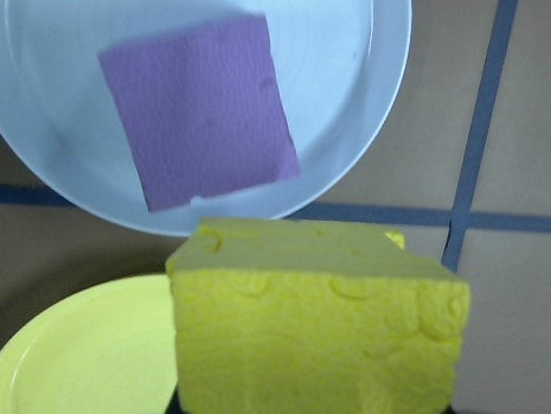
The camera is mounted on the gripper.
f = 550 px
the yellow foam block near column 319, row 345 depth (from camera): 119 mm
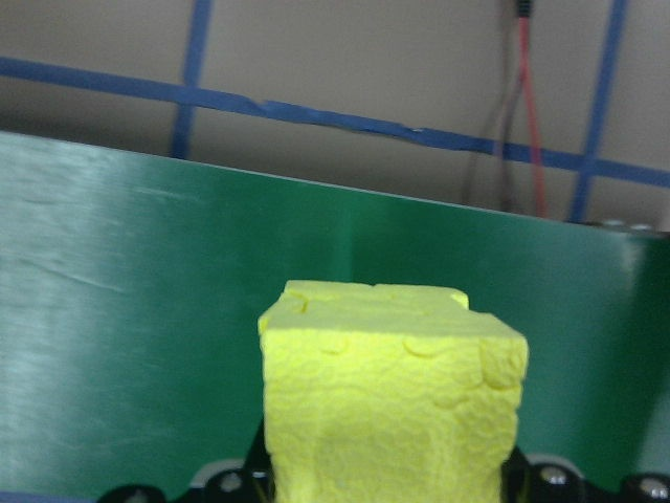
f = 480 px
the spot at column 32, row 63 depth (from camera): 255 mm
